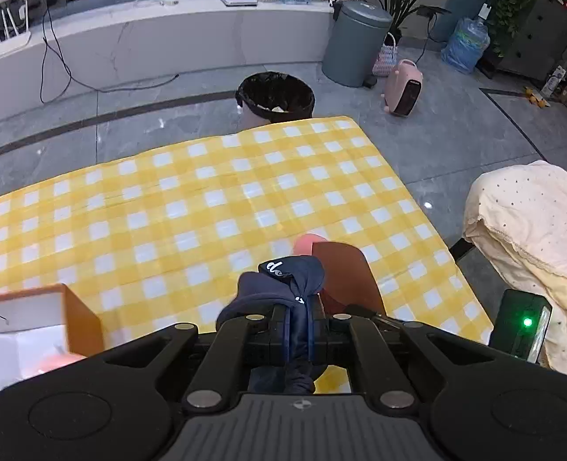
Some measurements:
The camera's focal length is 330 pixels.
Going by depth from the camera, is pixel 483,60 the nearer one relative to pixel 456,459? no
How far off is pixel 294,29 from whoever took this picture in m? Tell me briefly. The photo places pixel 294,29 at a depth of 1.29 m.
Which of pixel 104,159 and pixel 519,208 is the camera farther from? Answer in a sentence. Of the two, pixel 104,159 and pixel 519,208, the farther is pixel 104,159.
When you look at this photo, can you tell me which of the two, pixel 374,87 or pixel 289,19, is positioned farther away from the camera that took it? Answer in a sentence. Of the two, pixel 374,87 and pixel 289,19, the farther is pixel 374,87.
